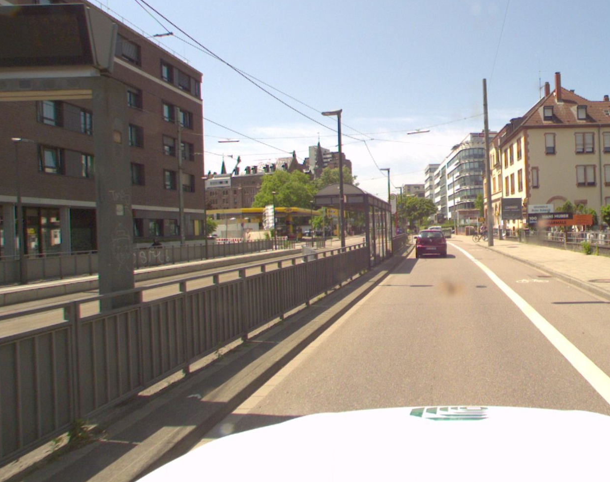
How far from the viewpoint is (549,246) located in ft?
84.0

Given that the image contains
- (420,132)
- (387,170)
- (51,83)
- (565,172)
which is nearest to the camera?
(51,83)

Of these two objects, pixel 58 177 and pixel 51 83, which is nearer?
pixel 51 83

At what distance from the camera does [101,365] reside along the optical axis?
4.19 metres

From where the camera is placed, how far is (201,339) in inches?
222

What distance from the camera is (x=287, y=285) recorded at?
27.5 ft

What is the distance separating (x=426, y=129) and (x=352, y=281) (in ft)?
78.6

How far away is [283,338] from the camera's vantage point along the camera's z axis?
22.6 feet

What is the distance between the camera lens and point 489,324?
7.20m

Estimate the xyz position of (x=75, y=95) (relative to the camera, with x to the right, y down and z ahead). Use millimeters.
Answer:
(-1740, -1172, 4530)

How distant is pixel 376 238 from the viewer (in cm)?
1796

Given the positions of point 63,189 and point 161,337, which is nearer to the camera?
point 161,337

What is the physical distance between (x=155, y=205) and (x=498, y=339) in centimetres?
4040

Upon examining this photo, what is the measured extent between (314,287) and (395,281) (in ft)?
16.3

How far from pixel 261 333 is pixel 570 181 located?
45.5 m

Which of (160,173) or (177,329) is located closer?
(177,329)

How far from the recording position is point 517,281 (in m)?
12.5

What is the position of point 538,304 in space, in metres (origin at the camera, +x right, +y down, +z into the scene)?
(4.55, 1.26, 8.62)

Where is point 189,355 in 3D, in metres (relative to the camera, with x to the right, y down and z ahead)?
(-1.05, 1.12, 5.36)

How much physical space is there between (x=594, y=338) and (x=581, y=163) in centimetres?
4493

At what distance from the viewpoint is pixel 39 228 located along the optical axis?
119 feet

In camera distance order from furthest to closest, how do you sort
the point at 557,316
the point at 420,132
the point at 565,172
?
1. the point at 565,172
2. the point at 420,132
3. the point at 557,316

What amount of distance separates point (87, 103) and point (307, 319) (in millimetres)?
4563
